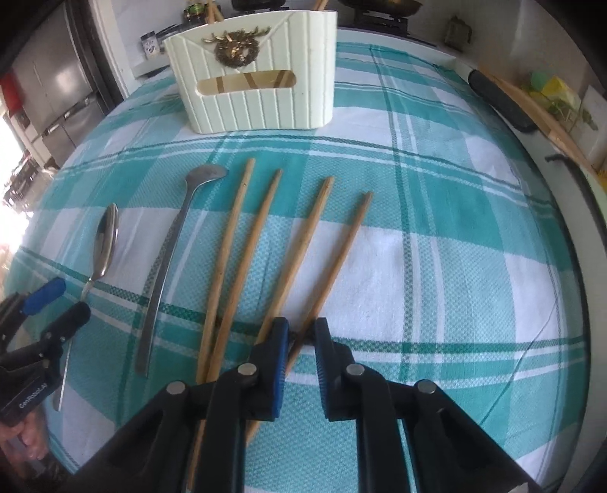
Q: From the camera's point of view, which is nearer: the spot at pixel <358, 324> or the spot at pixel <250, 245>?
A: The spot at pixel <358, 324>.
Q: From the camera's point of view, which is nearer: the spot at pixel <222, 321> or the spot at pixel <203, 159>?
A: The spot at pixel <222, 321>.
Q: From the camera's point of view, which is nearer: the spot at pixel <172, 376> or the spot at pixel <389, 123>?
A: The spot at pixel <172, 376>.
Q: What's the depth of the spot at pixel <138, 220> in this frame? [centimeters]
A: 16.4 centimeters.
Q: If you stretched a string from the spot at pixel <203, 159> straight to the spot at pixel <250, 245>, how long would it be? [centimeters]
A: 11.6 centimeters.
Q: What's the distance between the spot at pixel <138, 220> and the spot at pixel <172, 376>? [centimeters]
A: 13.3 centimeters.
